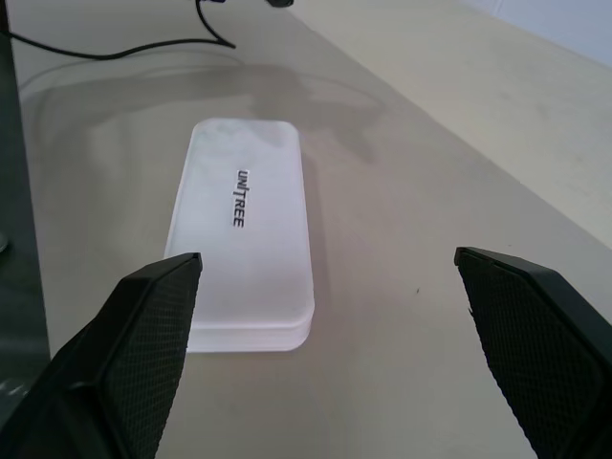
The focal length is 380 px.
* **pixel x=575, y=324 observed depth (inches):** 2.4
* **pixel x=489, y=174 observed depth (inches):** 14.5
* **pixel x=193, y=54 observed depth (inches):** 17.1
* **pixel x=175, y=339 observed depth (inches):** 3.2
